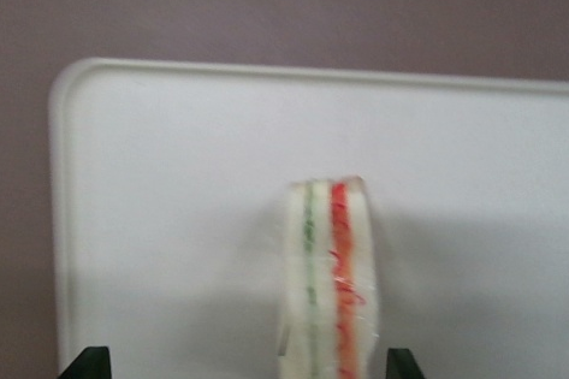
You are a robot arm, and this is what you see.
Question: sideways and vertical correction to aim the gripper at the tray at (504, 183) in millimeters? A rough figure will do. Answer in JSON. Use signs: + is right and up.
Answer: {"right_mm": 155, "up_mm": 42}

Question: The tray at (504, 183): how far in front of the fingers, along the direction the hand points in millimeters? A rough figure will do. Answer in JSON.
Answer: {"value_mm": 148}

